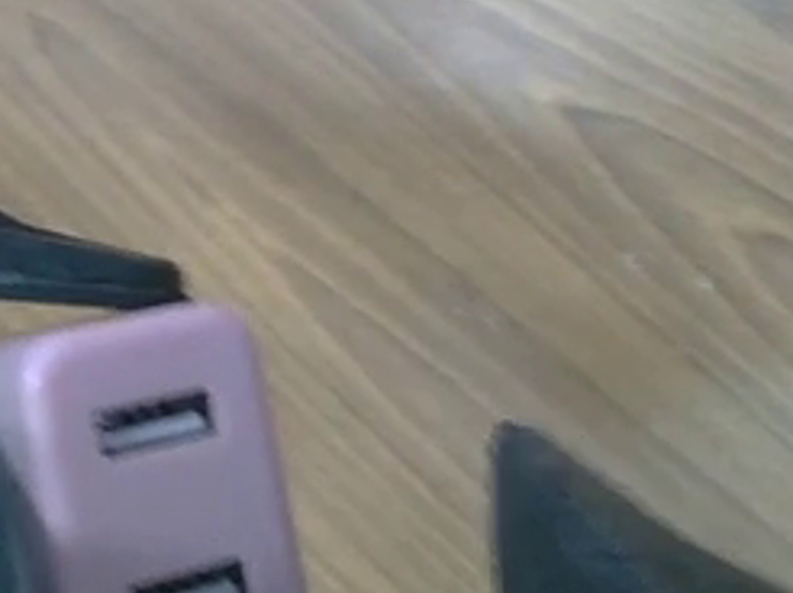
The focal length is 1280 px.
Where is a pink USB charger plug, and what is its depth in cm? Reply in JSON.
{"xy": [130, 436], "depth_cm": 13.2}
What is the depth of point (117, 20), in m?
0.350
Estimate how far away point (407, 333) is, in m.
0.299
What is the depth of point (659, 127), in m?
0.253
